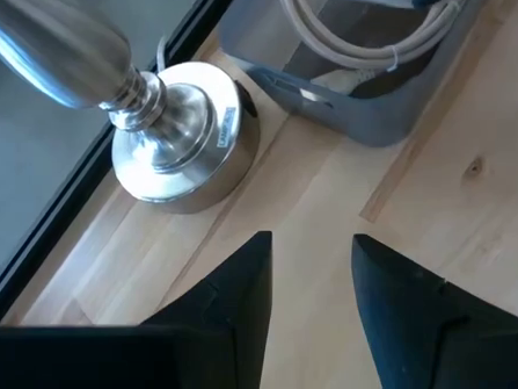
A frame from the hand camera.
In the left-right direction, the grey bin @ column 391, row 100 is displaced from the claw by 5.6cm to the right.
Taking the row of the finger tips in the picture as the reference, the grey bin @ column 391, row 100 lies above it.
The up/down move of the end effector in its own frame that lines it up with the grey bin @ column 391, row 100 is 2.6cm up.
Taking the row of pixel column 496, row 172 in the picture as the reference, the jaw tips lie below it.
